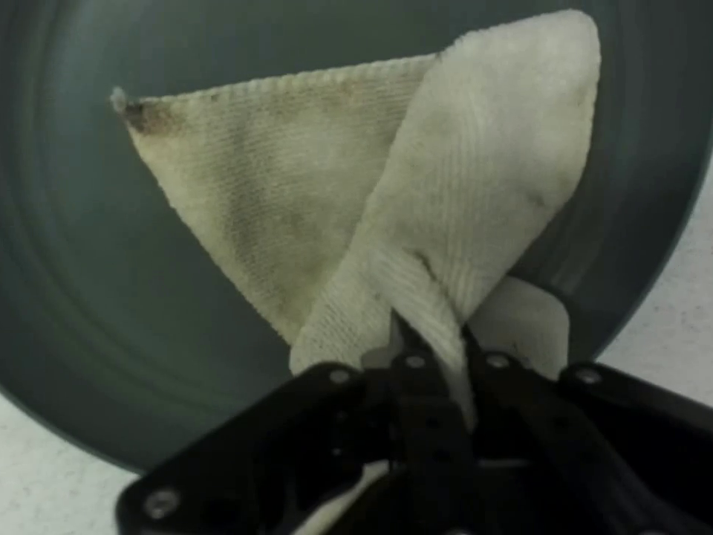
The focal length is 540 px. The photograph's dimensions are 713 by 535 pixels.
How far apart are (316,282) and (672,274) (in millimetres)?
164

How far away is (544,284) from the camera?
0.749 ft

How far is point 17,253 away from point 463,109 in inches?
5.82

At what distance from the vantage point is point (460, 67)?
0.17 meters

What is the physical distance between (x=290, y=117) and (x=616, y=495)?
14.4cm

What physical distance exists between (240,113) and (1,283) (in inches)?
3.71

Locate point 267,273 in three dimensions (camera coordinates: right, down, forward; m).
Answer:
(-0.033, 0.002, 0.197)

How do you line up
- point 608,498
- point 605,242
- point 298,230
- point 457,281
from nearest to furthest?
point 608,498 → point 457,281 → point 298,230 → point 605,242

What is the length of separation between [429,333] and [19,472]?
0.19 m

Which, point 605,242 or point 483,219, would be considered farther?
point 605,242

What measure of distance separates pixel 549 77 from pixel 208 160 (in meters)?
0.11

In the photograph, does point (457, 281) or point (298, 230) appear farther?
point (298, 230)

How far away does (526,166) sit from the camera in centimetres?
16.7

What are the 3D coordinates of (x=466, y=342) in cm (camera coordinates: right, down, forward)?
(2.8, 1.9, 14.2)

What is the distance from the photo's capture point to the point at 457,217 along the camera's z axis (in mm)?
157

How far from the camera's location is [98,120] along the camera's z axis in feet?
0.56

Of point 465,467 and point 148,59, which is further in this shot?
point 148,59

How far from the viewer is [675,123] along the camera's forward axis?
7.85 inches

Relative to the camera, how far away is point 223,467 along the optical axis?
9.1cm

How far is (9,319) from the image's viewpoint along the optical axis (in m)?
0.17

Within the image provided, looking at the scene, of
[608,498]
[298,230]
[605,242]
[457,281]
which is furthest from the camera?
[605,242]

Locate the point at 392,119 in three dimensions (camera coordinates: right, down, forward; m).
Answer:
(0.012, -0.051, 0.188)

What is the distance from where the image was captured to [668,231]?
0.21 meters
